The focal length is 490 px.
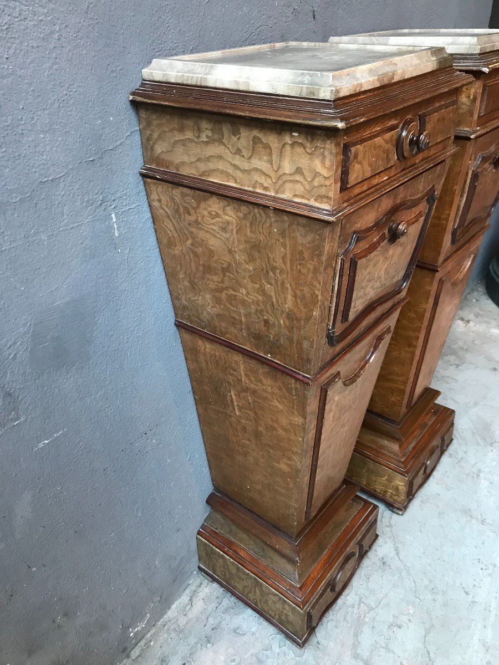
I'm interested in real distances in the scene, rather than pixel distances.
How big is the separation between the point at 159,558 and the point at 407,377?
0.84m

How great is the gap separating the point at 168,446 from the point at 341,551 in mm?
541

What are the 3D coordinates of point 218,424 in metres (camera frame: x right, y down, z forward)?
(-0.07, 0.22, 1.15)

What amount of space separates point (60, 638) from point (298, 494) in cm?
57

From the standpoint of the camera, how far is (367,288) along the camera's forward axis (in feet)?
2.88

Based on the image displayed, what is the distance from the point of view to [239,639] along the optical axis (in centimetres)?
124

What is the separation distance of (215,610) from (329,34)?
1.50 meters

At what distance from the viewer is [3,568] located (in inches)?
33.4

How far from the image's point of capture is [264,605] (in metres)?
1.25

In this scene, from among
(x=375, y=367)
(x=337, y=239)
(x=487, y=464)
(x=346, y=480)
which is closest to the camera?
(x=337, y=239)

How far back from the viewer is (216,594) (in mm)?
1343

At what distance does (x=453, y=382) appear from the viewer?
80.9 inches

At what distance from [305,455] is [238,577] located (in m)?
0.49

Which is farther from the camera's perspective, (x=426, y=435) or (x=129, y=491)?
(x=426, y=435)

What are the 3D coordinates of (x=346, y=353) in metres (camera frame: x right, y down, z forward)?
(0.19, 0.04, 0.94)

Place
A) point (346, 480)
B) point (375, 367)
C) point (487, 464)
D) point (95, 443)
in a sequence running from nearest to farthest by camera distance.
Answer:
point (95, 443), point (375, 367), point (346, 480), point (487, 464)

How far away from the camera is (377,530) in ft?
4.93

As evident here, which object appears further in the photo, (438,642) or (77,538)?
(438,642)

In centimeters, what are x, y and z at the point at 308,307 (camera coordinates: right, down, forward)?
(9, -4, 78)

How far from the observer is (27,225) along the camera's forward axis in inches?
28.0

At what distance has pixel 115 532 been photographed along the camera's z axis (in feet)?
3.50

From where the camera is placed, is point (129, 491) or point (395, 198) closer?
point (395, 198)

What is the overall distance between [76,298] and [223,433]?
1.65ft
